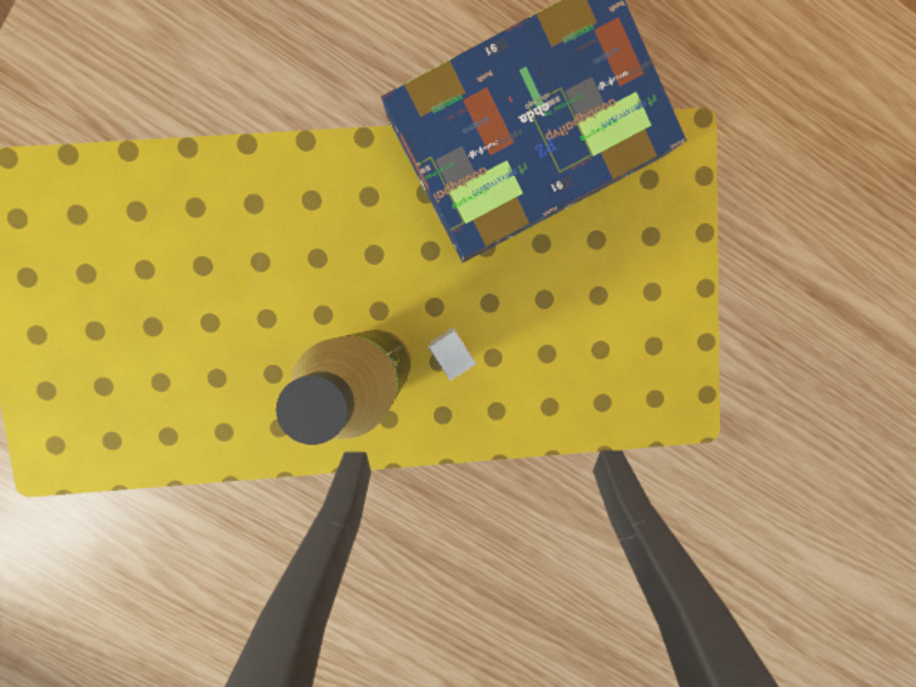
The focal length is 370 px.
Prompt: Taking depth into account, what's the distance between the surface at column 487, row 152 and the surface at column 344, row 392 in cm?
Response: 20.4 cm

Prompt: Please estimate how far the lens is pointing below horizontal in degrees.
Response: 85 deg

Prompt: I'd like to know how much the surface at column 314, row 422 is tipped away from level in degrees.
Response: 0 deg

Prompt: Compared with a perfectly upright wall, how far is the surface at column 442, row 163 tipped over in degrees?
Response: 90 deg

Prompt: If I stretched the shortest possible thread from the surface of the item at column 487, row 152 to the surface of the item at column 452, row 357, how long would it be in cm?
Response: 5.2 cm

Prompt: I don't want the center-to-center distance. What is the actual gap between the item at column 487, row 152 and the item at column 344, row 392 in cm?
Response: 8.0 cm

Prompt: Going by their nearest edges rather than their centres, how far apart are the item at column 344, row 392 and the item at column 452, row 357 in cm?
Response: 2.1 cm

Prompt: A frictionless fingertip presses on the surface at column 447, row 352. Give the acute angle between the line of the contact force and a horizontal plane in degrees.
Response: 90 deg

